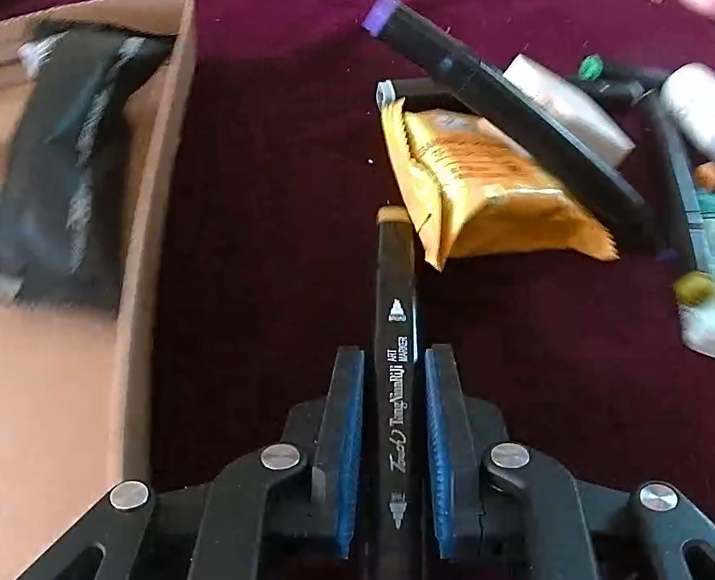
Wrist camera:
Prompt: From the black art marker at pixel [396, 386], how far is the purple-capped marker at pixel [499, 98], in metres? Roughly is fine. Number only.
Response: 0.09

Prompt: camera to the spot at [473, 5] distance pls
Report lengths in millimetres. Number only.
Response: 257

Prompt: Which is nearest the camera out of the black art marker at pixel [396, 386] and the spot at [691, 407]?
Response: black art marker at pixel [396, 386]

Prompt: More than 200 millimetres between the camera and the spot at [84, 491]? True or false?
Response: False.

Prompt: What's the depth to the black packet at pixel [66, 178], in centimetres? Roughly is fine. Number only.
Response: 13

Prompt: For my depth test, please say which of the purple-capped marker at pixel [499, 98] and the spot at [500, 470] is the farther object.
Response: purple-capped marker at pixel [499, 98]

